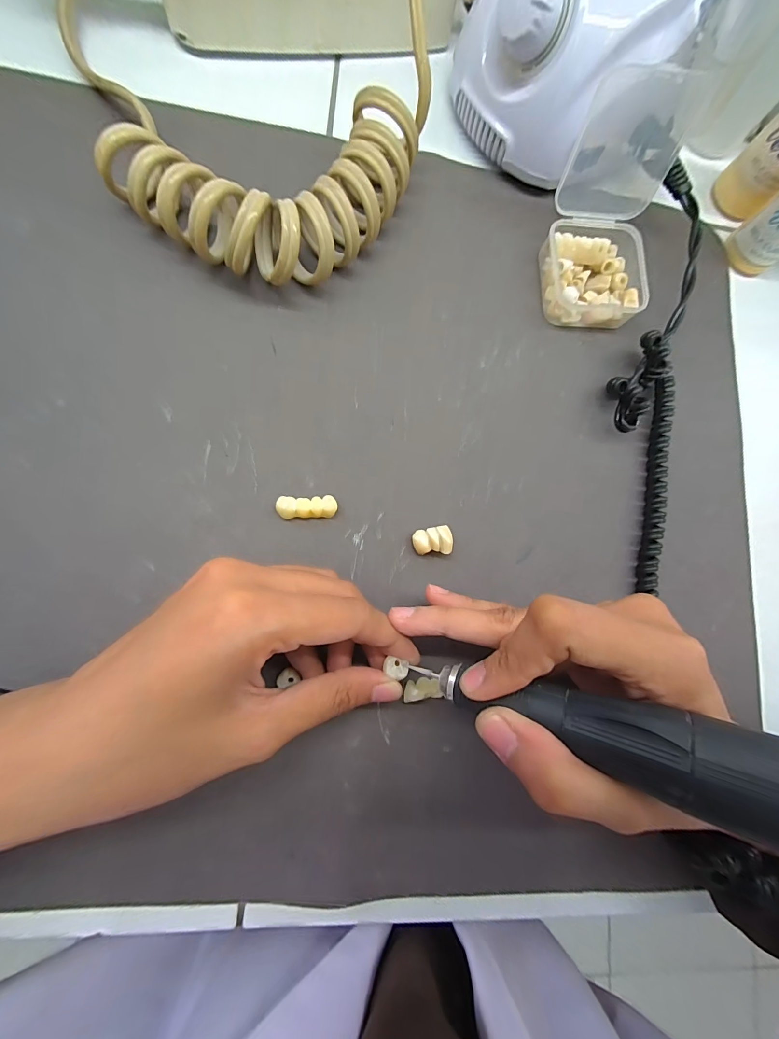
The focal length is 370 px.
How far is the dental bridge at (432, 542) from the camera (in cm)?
18.7
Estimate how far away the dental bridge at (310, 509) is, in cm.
18.3
